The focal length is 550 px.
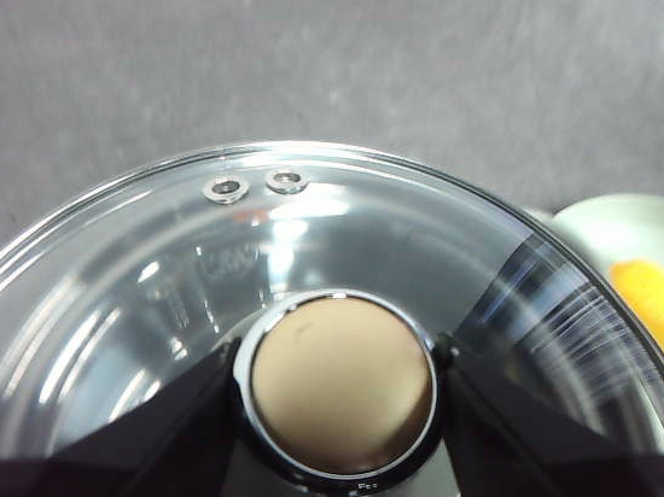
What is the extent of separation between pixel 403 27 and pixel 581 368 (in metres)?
0.460

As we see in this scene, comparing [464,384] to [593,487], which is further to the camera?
[464,384]

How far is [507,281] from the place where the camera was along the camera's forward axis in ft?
0.596

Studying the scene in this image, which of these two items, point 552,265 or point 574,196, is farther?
point 574,196

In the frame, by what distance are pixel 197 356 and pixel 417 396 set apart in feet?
0.324

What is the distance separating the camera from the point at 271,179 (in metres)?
0.195

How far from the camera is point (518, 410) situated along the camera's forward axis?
92mm

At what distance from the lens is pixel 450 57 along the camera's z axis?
52.6 centimetres

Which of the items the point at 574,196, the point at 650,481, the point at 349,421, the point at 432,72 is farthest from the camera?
the point at 432,72

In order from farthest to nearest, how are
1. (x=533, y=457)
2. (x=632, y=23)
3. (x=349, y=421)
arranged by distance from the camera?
(x=632, y=23), (x=349, y=421), (x=533, y=457)

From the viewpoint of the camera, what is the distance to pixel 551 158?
18.28 inches

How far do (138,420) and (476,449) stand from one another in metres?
0.058

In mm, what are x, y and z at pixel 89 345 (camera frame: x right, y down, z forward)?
(-73, 29, 167)

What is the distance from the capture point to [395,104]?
48.7 cm

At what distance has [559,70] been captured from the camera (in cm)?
52.5

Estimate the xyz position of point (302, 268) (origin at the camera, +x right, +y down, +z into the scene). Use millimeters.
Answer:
(-10, 7, 193)

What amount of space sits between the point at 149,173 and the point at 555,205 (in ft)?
1.138

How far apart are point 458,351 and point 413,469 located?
1.14 inches

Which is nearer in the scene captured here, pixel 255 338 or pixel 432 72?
pixel 255 338

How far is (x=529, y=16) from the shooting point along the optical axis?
56.7cm

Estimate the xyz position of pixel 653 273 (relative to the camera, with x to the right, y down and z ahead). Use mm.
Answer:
(215, 17, 366)

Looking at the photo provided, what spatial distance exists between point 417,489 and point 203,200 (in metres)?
0.114

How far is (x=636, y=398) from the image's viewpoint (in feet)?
0.510
